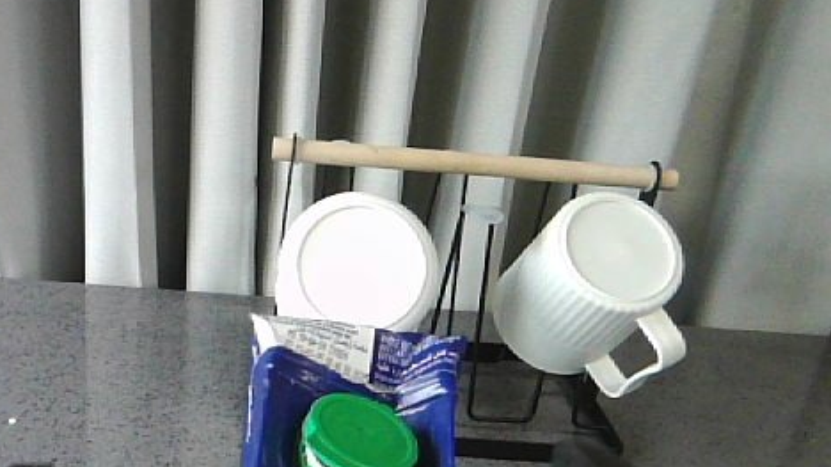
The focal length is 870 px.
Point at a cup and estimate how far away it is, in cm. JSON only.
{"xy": [599, 270], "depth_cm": 46.5}
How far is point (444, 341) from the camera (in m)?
0.252
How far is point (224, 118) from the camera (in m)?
0.636
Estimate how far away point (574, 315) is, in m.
0.475
